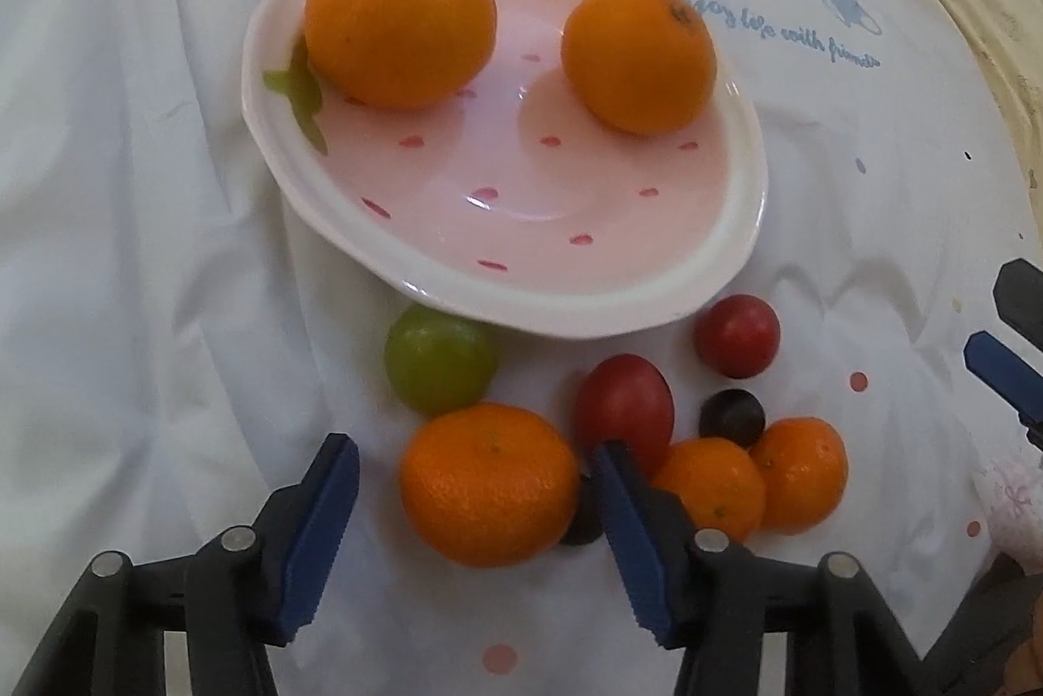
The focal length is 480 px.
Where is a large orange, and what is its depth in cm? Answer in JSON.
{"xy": [490, 476], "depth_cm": 10.4}
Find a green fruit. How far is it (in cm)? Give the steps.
Position in the image: (442, 361)
Edge pixels: (385, 347), (490, 382)
Span in the image = √((490 - 385)² + (382 - 347)²) = 111 px
True span ≈ 2.9 cm
Depth = focal length · true span / span in the image = 480 · 2.9 / 111 = 12.5 cm
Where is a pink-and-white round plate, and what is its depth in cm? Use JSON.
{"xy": [498, 204], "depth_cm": 15.7}
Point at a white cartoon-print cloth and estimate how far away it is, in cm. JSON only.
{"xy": [103, 340], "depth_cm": 10.4}
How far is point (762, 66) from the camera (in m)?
0.199
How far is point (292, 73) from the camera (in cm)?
13.0
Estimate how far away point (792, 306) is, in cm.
17.3
